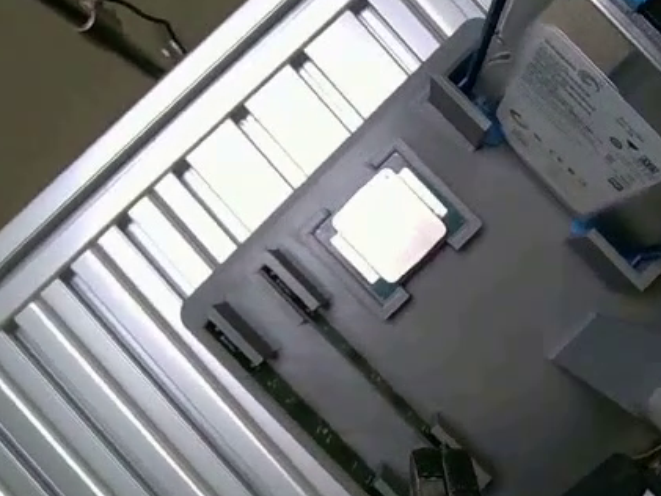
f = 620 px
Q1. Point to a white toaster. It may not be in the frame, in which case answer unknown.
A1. unknown

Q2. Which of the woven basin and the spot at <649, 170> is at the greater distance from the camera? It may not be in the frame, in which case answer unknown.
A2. unknown

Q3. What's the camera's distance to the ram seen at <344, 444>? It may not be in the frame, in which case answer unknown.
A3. 29.1 cm

